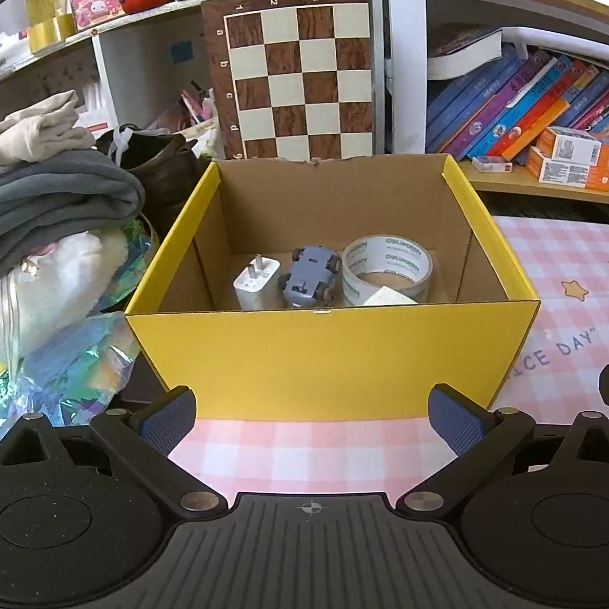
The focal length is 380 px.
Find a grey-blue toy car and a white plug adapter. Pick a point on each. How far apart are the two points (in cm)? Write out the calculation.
Grey-blue toy car: at (310, 277), depth ≈ 33.2 cm
White plug adapter: at (257, 282), depth ≈ 31.6 cm
Gap across the image ≈ 4.5 cm
Depth gap = 33.2 - 31.6 = 1.6 cm
Straight-line distance = √(gap across the image² + depth gap²) = √(4.5² + 1.6²) = 4.8 cm
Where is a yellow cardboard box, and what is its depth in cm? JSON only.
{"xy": [328, 358], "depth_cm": 21.9}
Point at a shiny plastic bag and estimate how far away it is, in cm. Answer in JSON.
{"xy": [26, 379], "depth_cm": 25.4}
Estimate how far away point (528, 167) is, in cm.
50.2
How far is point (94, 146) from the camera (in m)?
0.39
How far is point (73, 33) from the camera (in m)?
0.39
